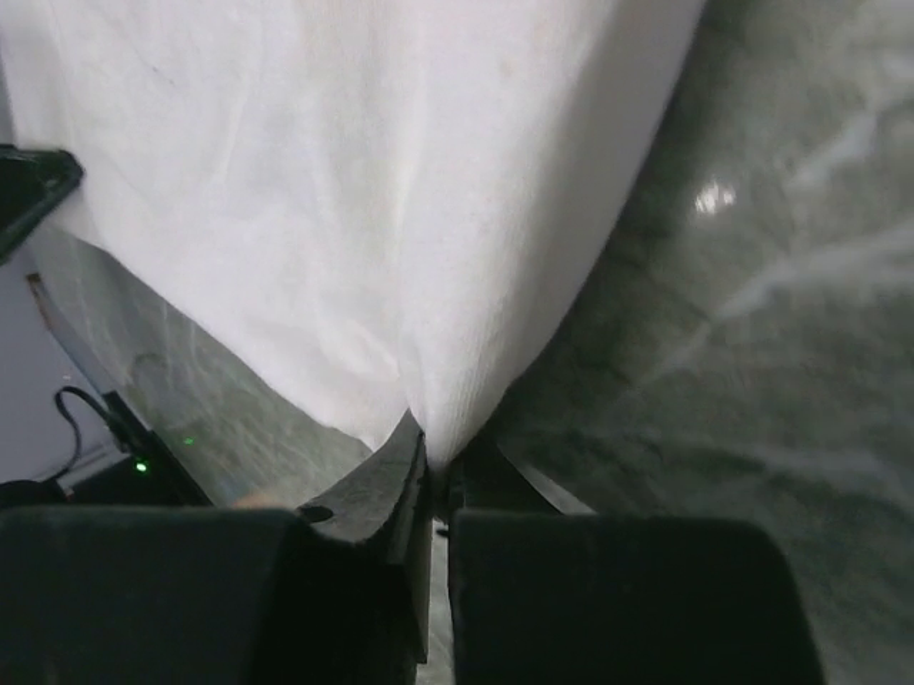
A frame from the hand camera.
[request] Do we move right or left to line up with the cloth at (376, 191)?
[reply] Left.
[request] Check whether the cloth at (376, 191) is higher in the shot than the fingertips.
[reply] Yes.
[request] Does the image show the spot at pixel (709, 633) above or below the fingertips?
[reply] Below.
